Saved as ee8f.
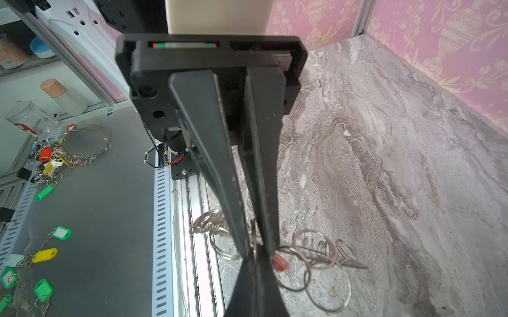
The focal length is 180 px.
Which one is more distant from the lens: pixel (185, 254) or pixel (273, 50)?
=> pixel (185, 254)
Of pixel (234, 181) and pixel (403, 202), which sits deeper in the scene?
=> pixel (403, 202)
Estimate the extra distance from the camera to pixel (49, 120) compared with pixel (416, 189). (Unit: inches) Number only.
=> 10.2
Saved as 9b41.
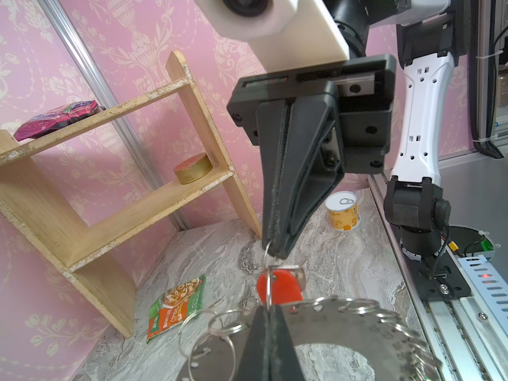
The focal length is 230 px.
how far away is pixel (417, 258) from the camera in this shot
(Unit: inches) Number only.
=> 15.5
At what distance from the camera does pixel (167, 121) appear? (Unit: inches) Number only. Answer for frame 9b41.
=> 30.6
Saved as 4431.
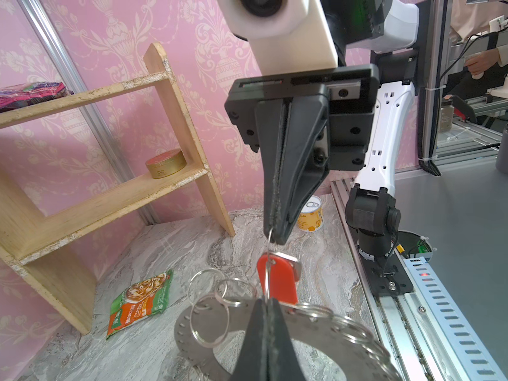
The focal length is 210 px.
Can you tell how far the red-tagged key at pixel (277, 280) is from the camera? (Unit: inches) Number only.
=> 4.9
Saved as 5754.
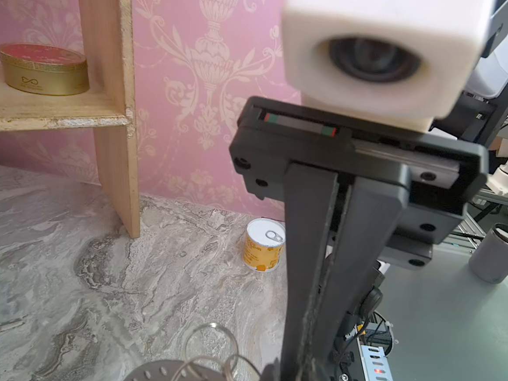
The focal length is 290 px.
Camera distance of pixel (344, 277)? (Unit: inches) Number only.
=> 3.9
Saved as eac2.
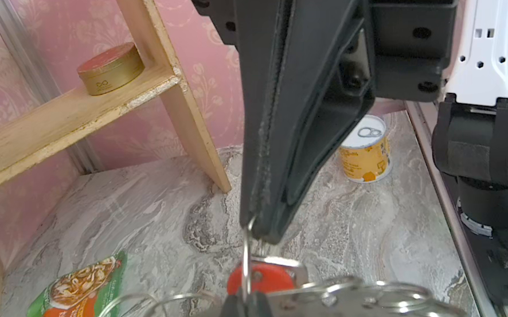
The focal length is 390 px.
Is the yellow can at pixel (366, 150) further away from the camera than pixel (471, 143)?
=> Yes
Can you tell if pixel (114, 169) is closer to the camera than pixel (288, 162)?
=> No
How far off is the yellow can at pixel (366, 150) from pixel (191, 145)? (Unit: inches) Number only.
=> 12.3
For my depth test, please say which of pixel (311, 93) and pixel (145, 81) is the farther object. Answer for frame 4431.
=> pixel (145, 81)
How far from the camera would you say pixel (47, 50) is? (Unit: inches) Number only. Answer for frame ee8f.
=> 21.5
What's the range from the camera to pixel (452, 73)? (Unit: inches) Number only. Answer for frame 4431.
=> 20.0
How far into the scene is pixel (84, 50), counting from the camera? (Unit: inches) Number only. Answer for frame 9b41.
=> 28.2
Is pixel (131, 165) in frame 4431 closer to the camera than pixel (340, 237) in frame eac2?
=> No
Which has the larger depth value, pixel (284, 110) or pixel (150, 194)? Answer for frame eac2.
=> pixel (150, 194)
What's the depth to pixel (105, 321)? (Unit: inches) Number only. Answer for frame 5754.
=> 16.8
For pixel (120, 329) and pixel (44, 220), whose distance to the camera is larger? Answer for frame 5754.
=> pixel (44, 220)
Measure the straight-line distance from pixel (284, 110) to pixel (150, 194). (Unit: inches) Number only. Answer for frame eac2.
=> 25.9
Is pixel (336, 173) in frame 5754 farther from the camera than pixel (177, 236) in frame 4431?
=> No
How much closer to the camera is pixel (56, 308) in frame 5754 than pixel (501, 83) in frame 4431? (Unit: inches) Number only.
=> 17.0
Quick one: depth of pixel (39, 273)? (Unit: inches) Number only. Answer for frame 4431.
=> 17.7
